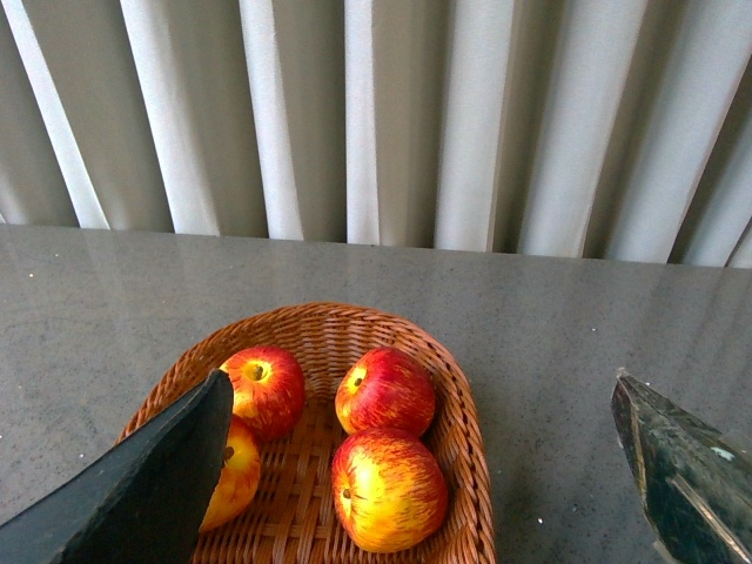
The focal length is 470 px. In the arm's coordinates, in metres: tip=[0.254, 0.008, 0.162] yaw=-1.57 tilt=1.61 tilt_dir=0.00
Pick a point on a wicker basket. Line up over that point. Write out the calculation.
Wicker basket: pixel (288, 525)
Where the gripper would land: below the picture
Gap right in the picture ≈ -0.059 m
Gap up in the picture ≈ 0.121 m
Picture right, in the arm's axes = (cos(yaw), sin(yaw)) = (cos(-1.57), sin(-1.57)) = (0.001, -1.000)
Picture up, in the arm's axes = (-sin(yaw), cos(yaw)) = (1.000, 0.001)
Move = gap right · picture right + gap up · picture up = -0.059 · (0.001, -1.000) + 0.121 · (1.000, 0.001) = (0.121, 0.059) m
New position = tip + move = (0.254, 0.008) + (0.121, 0.059) = (0.375, 0.067) m
Length of the move = √(0.121² + 0.059²) = 0.135 m
Lined up before the move (within 0.02 m)? 0.135 ≥ 0.02, so no
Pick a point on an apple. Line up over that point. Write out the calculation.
Apple: pixel (390, 494)
Where the gripper would land: below the picture
Gap right in the picture ≈ 0.006 m
Gap up in the picture ≈ 0.098 m
Picture right, in the arm's axes = (cos(yaw), sin(yaw)) = (cos(-1.57), sin(-1.57)) = (0.001, -1.000)
Picture up, in the arm's axes = (-sin(yaw), cos(yaw)) = (1.000, 0.001)
Move = gap right · picture right + gap up · picture up = 0.006 · (0.001, -1.000) + 0.098 · (1.000, 0.001) = (0.098, -0.006) m
New position = tip + move = (0.254, 0.008) + (0.098, -0.006) = (0.352, 0.002) m
Length of the move = √(0.098² + (-0.006)²) = 0.098 m
Lined up before the move (within 0.02 m)? 0.098 ≥ 0.02, so no
